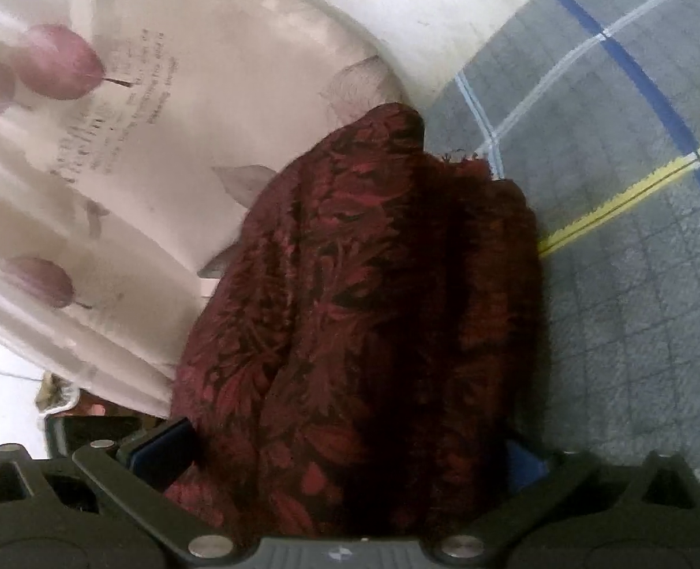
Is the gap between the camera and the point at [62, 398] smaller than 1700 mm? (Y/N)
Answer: Y
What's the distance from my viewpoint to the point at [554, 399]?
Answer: ~137 mm
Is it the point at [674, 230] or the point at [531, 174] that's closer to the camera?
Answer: the point at [674, 230]
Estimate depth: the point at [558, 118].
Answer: ~187 mm
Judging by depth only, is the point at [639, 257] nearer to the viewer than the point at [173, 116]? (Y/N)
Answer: Y
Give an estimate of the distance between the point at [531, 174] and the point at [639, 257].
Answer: ~82 mm
